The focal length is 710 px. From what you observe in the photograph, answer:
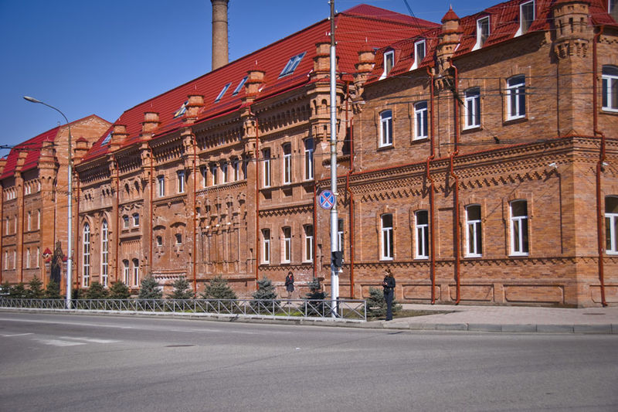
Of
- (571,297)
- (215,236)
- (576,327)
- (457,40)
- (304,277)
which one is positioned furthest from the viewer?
(215,236)

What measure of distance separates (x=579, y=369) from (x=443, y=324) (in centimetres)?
907

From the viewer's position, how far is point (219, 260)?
41.5m

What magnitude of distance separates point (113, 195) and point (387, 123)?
29.5m

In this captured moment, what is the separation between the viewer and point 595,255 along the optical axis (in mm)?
23391

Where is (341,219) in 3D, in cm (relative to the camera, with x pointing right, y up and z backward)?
(154, -62, -3328)

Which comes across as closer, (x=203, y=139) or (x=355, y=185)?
(x=355, y=185)

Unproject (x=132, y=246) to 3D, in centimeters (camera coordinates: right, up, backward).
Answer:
(-1278, -296, -5128)

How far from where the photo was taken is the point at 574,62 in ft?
78.0

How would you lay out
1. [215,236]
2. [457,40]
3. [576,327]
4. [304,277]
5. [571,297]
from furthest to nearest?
1. [215,236]
2. [304,277]
3. [457,40]
4. [571,297]
5. [576,327]

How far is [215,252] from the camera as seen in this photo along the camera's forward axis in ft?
137

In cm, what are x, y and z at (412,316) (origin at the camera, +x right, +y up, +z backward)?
(334, -357, -2291)

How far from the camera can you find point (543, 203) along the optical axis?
80.0 feet

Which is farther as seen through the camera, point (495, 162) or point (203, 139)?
point (203, 139)

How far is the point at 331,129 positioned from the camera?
79.7 ft

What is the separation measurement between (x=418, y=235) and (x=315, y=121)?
8.14 m

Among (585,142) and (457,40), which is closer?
(585,142)

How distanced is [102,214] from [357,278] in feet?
101

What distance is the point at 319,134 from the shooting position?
33812mm

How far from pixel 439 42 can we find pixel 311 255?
1238cm

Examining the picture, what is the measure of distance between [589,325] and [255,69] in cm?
2692

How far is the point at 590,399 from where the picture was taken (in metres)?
8.54

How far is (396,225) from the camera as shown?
30.2m
